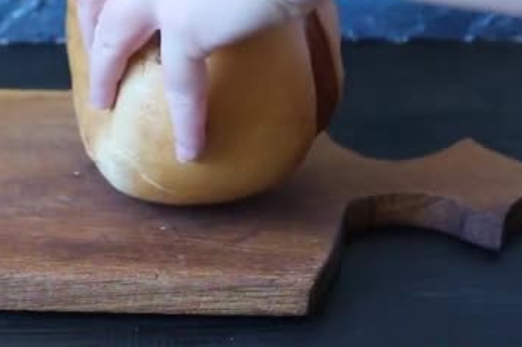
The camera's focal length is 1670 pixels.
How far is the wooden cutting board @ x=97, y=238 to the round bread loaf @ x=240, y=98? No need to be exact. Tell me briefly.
~10 centimeters
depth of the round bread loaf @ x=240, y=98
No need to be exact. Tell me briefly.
80 centimeters from the camera.
